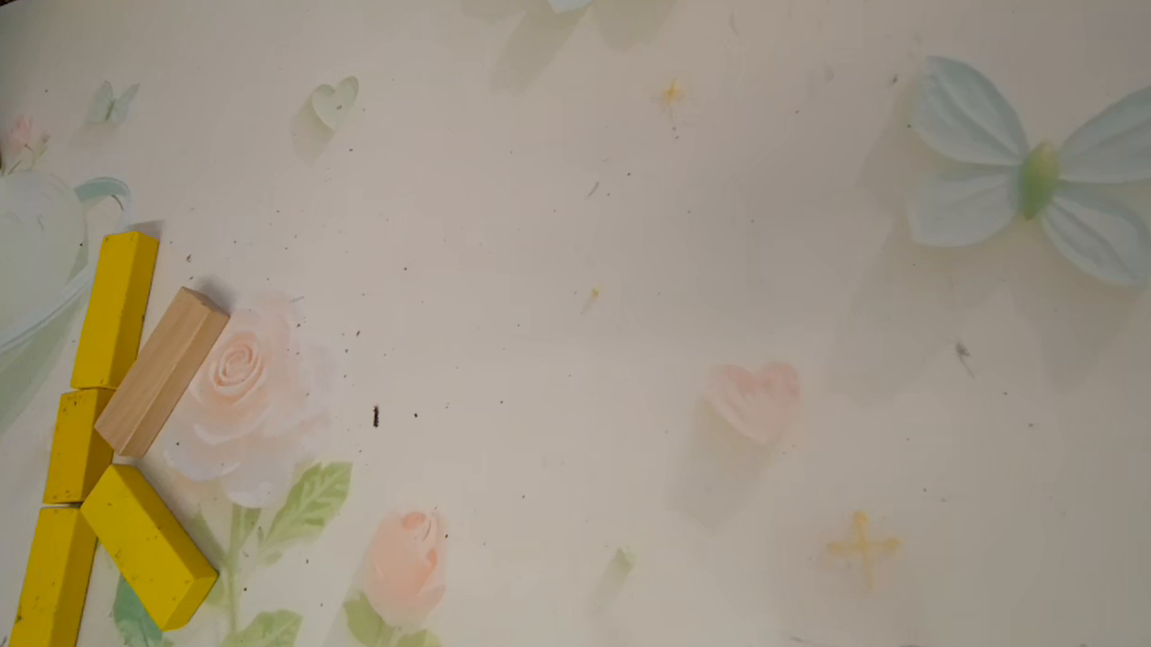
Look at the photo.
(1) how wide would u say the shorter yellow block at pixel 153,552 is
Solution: ~3.9 centimeters
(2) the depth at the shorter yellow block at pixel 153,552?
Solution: ~32.0 centimeters
